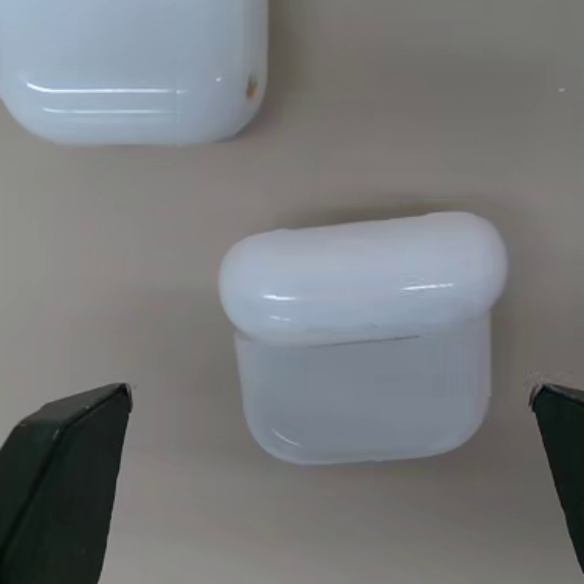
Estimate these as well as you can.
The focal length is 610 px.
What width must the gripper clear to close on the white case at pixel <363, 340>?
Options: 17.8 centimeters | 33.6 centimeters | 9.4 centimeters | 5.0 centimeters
5.0 centimeters

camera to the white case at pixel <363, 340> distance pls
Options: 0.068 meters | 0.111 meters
0.111 meters

